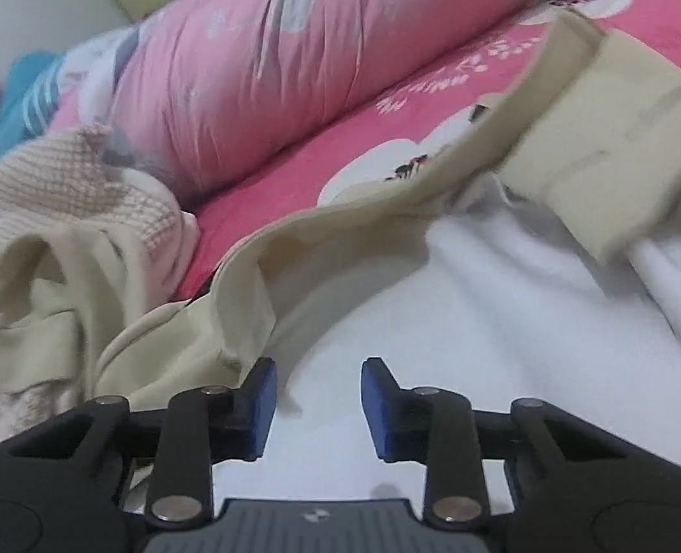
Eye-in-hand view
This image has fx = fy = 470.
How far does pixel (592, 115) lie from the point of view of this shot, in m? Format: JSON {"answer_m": 0.225}
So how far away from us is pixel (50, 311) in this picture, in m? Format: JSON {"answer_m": 0.386}
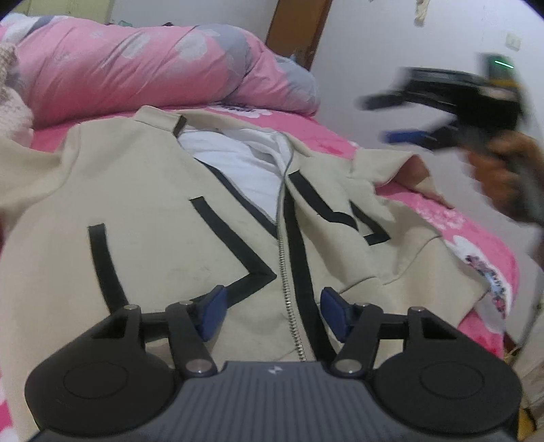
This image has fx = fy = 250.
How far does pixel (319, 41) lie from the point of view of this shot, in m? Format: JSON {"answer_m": 1.584}
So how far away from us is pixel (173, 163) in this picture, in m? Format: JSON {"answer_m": 0.293}
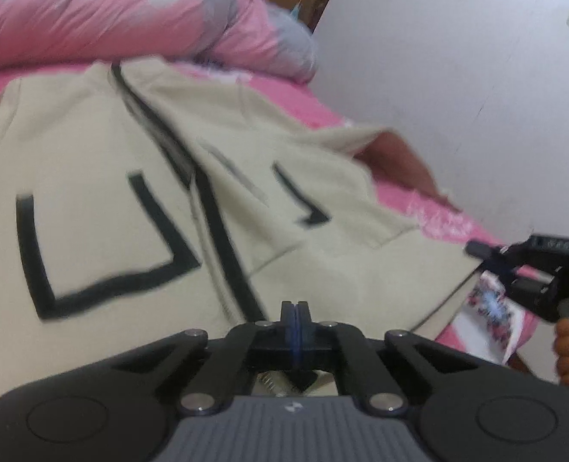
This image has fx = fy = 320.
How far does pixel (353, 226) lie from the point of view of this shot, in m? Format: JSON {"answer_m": 0.311}
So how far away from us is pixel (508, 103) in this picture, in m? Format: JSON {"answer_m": 0.955}
